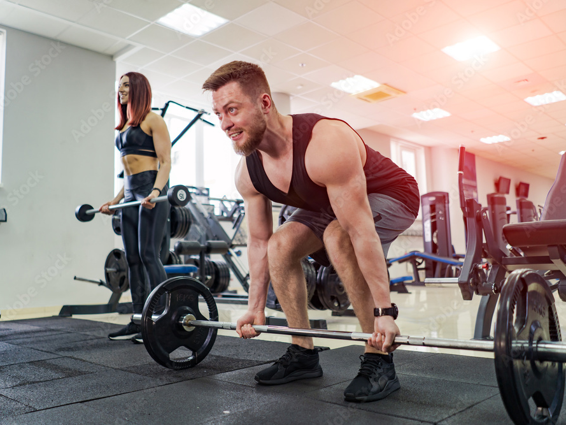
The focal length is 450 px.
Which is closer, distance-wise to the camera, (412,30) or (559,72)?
(412,30)

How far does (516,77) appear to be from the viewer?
5485 mm

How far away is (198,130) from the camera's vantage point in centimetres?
618

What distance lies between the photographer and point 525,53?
483cm

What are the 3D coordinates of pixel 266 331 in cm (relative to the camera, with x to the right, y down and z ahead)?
(-5, 34, 130)

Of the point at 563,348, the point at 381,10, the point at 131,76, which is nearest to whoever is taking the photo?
the point at 563,348

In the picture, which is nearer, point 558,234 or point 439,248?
point 558,234

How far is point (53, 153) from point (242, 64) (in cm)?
351

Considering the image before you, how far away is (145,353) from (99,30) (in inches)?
132

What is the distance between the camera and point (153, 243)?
2254mm

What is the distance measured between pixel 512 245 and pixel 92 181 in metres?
3.83

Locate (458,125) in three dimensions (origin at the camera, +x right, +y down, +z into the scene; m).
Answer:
(2.92, -1.45, 7.53)

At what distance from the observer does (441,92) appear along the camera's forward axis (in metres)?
5.95

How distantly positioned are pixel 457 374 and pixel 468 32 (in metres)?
3.83

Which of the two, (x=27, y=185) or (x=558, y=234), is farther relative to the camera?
(x=27, y=185)

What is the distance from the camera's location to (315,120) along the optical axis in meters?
1.36

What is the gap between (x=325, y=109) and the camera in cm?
660

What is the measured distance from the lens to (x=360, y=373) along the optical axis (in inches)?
50.4

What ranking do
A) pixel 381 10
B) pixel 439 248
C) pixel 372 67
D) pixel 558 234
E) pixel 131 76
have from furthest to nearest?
pixel 439 248, pixel 372 67, pixel 381 10, pixel 131 76, pixel 558 234

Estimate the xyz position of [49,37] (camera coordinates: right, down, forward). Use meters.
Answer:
(-2.24, -1.67, 4.25)

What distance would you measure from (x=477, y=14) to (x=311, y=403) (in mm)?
3975

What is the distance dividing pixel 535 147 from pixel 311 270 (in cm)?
840

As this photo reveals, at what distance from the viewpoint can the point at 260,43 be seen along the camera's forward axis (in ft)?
14.7
